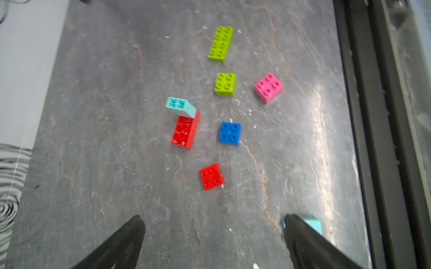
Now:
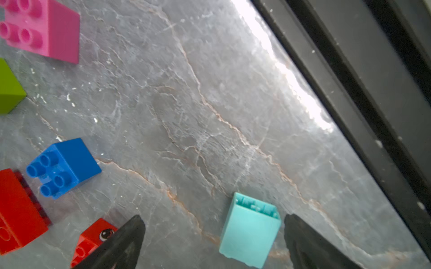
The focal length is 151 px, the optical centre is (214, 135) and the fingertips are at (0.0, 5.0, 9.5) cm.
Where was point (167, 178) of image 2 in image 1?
[268, 172]
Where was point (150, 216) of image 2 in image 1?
[244, 181]
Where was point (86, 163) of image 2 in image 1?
[233, 137]
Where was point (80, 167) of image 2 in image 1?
[228, 136]
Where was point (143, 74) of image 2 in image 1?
[290, 127]
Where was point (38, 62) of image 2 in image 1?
[249, 91]
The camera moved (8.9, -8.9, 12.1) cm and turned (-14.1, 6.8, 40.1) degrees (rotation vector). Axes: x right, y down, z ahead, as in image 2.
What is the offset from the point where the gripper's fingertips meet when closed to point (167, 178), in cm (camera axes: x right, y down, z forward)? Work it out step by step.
Same point in image 1: (268, 172)
Lens distortion: small
Corrected for the turn = (268, 172) rotated by (14.1, -6.8, -40.1) degrees = (248, 101)
Disparity in x = 248 - 167 = 81 px
Pixels from centre = 248 - 214 = 34 px
Depth = (focal length * move right - pixels from centre * move ahead) / disparity = (151 * 8.9 - 34 * 12.1) / 81 = (1343.9 - 411.4) / 81 = 932.5 / 81 = 11.5 cm
Right of the camera ≈ -3.5 cm
Down from the camera ≈ 3.1 cm
From the fingertips = (right, down, depth) - fingertips = (-3.5, 3.1, 11.5) - (0.0, 5.0, 9.5) = (-3.5, -1.9, 2.0) cm
Is that point where the fingertips would close? no
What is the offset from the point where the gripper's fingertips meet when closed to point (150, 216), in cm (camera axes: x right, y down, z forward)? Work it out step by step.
Same point in image 1: (244, 181)
Lens distortion: small
Corrected for the turn = (244, 181) rotated by (14.1, -6.8, -40.1) degrees = (236, 122)
Disparity in y = 122 - 216 = -94 px
Pixels from centre = 122 - 135 = -13 px
Depth = (focal length * move down - pixels from centre * move ahead) / disparity = (151 * (-8.9) - (-13) * 12.1) / (-94) = (-1343.9 - (-157.3)) / (-94) = -1186.6 / (-94) = 12.6 cm
Right of the camera ≈ -5.4 cm
Down from the camera ≈ 6.3 cm
From the fingertips = (right, down, depth) - fingertips = (-5.4, 6.3, 12.6) - (0.0, 5.0, 9.5) = (-5.4, 1.3, 3.1) cm
Is that point where the fingertips would close? no
